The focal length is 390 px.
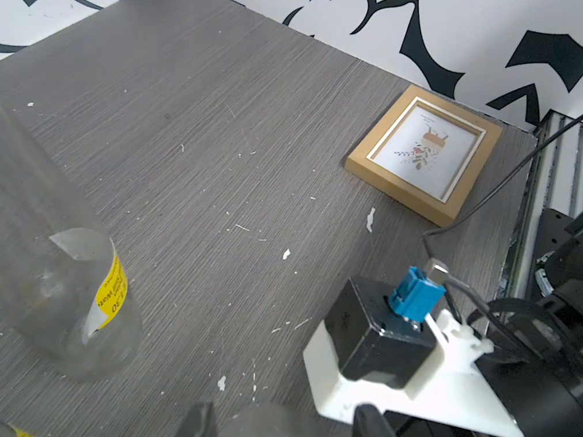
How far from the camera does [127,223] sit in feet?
1.344

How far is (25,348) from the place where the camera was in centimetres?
32.6

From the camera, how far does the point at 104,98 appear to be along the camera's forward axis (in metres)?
0.516

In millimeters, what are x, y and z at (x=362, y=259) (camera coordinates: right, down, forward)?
(76, 41, 422)

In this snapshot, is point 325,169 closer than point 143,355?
No

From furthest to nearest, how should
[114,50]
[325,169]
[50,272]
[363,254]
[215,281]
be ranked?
[114,50] → [325,169] → [363,254] → [215,281] → [50,272]

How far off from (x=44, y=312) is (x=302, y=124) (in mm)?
394

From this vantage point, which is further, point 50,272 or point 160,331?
point 160,331

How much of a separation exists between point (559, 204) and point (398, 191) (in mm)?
210

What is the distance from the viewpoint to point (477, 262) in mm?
440

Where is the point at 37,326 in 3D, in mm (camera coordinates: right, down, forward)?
(-151, 60, 226)

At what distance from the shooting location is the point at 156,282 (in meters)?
0.376

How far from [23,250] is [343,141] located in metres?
0.407

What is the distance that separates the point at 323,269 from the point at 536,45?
1.507ft

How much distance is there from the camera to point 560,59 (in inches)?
22.33

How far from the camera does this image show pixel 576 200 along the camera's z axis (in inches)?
19.87

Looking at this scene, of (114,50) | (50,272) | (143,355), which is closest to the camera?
(50,272)

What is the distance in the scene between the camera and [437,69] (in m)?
0.662

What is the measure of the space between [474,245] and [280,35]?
44.9 cm

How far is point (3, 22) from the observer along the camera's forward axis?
21.15 inches

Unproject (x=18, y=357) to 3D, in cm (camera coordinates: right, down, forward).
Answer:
(-23.1, 11.0, 32.1)

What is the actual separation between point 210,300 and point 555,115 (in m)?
0.582

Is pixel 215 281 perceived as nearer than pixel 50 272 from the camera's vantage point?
No
